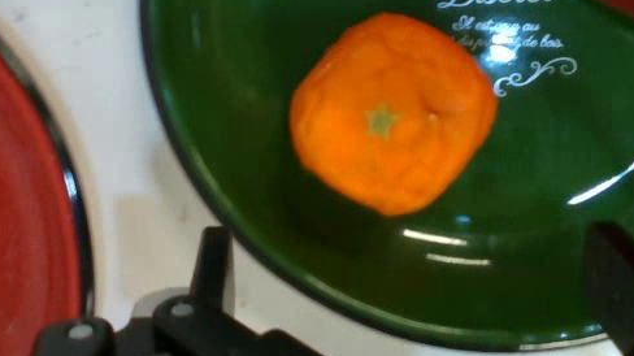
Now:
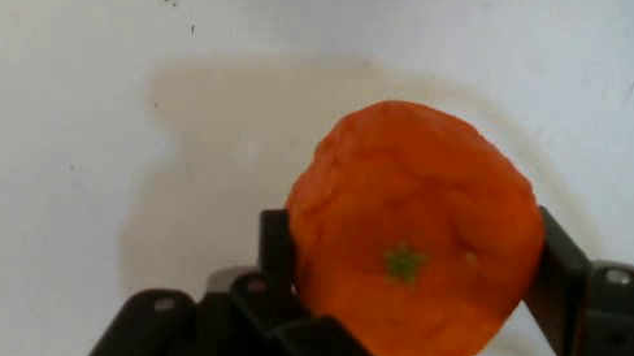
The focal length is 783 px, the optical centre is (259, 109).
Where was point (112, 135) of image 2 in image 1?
out of view
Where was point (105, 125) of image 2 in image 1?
out of view
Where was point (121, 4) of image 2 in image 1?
out of view
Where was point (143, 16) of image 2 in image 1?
out of view
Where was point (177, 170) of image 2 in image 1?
out of view
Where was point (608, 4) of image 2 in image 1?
out of view
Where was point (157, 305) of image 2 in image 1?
on the gripper
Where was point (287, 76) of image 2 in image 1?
out of view
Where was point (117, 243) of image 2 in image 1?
out of view
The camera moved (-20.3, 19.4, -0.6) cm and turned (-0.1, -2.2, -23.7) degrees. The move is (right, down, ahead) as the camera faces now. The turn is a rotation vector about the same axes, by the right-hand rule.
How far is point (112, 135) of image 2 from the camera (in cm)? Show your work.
Same point in image 1: out of view, so can't triangulate
Estimated depth ≈ 33.2 cm
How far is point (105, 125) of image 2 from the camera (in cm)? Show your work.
Same point in image 1: out of view, so can't triangulate
Estimated depth ≈ 33.3 cm
